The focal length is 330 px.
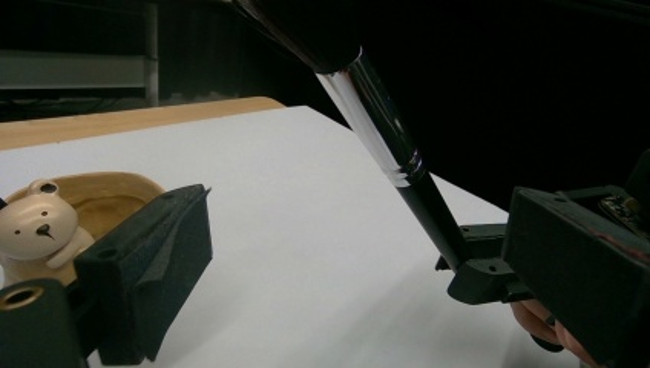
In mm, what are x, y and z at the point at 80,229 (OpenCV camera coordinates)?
(-118, 21, 159)

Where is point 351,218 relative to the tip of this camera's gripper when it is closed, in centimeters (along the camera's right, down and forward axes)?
(1.9, 2.9, 25.2)

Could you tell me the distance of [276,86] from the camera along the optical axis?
1.496 meters

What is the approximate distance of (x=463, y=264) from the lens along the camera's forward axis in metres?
0.140

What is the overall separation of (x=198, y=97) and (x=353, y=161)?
210.2cm

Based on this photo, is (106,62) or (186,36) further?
(186,36)

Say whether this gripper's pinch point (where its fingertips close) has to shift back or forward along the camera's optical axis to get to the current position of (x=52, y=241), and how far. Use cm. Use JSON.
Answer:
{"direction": "forward", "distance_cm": 2.3}

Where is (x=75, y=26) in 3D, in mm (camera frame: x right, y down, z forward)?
(-1016, -643, 1343)

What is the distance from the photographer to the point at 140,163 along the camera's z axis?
1.139 ft

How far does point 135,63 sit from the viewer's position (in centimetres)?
155.2

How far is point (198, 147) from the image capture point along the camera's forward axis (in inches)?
15.83

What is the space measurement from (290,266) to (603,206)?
217 mm

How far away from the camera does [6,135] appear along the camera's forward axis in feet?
1.179

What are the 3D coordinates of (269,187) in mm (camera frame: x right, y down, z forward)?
(-63, 3, 372)

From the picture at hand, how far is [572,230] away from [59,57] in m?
1.777

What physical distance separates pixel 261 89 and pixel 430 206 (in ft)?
4.932

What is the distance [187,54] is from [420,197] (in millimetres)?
2310

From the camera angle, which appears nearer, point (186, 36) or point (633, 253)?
point (633, 253)

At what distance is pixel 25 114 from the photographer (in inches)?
62.40

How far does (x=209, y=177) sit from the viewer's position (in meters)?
0.359

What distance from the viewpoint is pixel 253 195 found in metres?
0.352

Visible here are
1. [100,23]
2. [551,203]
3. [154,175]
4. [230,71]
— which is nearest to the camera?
[551,203]

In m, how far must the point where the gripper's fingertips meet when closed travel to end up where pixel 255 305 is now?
0.163

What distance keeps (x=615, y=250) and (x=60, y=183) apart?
0.785 feet

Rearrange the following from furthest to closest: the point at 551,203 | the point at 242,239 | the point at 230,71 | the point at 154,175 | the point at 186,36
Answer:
the point at 230,71
the point at 186,36
the point at 154,175
the point at 242,239
the point at 551,203

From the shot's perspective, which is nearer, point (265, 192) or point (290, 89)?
point (265, 192)

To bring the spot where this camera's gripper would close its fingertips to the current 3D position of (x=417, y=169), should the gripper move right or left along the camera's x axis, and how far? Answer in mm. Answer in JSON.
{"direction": "right", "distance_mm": 20}
